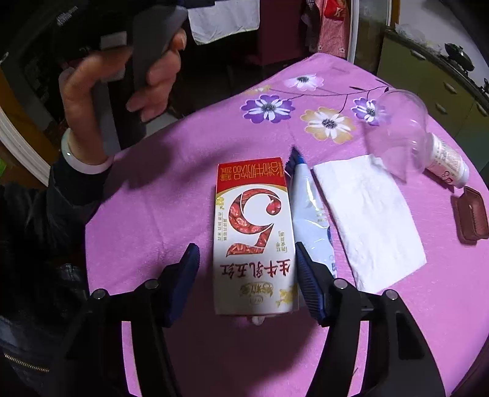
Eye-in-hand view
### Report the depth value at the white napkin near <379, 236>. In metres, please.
0.133 metres

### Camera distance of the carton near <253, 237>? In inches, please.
4.6 inches

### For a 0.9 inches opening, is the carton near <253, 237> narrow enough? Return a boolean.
False

